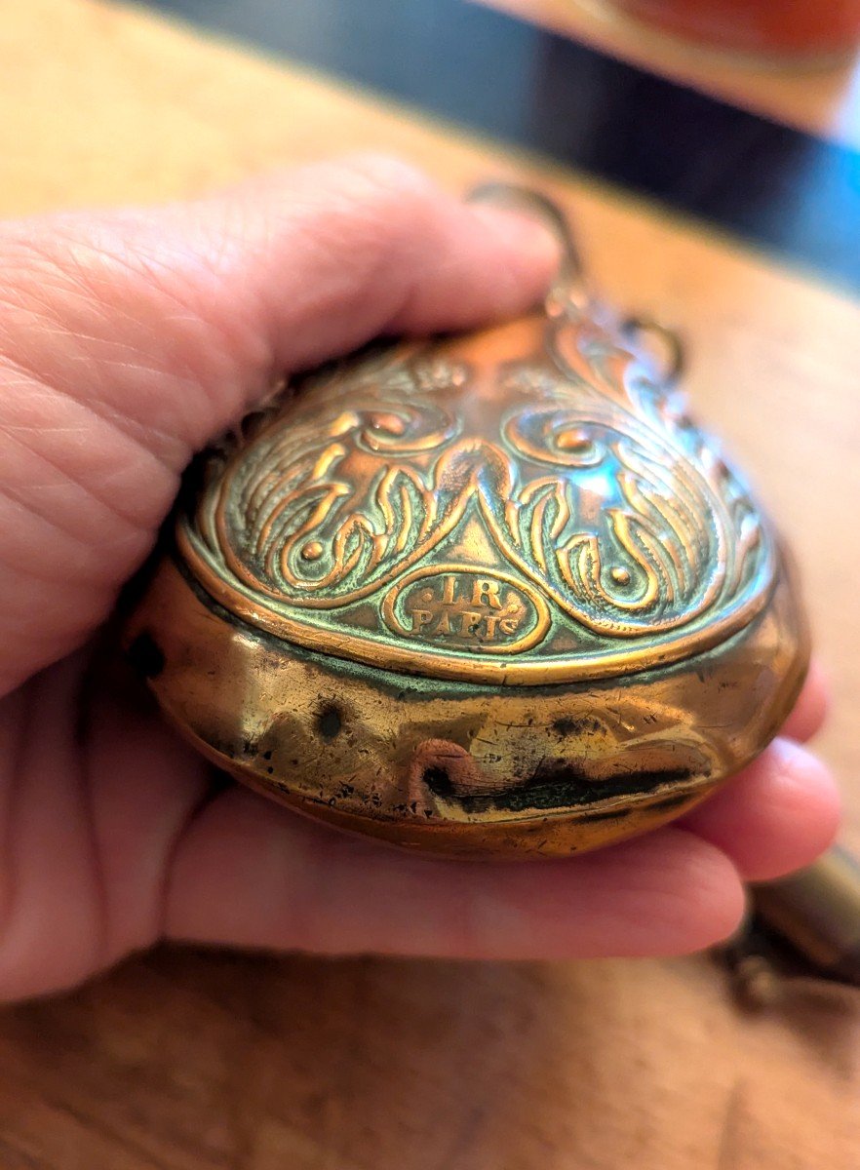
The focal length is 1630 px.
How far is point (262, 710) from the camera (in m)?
0.197
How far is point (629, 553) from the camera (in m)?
0.207
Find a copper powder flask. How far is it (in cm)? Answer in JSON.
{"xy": [476, 592], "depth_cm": 20.1}
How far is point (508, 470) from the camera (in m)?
0.214
